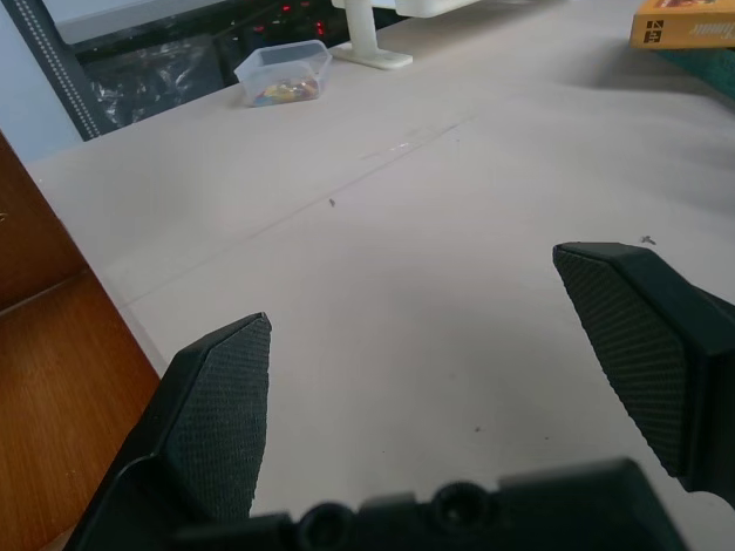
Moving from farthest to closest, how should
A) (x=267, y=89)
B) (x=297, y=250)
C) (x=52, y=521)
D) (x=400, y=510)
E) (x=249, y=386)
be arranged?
(x=267, y=89)
(x=297, y=250)
(x=52, y=521)
(x=249, y=386)
(x=400, y=510)

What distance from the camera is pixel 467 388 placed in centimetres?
20.6

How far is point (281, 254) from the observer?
323 millimetres

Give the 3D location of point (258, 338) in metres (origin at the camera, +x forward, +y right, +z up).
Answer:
(0.100, -0.024, -0.014)

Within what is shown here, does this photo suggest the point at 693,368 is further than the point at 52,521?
No

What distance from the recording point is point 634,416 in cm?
8.0

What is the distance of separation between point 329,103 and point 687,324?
0.53m

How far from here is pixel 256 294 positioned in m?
0.29

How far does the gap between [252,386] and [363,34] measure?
25.20 inches

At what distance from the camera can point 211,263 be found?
32.9 cm

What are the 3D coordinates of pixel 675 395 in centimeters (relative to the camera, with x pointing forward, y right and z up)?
(6.6, 4.4, -1.7)

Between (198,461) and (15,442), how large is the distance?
0.22 metres

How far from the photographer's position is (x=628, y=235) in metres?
0.29

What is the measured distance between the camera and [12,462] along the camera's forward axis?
216mm

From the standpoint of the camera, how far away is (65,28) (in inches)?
30.75

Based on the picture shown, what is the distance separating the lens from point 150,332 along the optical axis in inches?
10.78

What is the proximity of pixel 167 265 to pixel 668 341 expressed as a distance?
32.7cm

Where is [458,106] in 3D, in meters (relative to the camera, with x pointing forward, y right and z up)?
(0.475, 0.094, 0.175)

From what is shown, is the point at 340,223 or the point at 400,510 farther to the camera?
the point at 340,223

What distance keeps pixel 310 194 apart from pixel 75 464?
247 mm

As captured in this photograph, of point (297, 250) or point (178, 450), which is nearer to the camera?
point (178, 450)

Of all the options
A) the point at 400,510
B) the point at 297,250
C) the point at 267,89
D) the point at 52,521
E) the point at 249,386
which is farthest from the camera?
the point at 267,89

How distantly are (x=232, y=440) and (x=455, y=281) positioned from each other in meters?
0.20
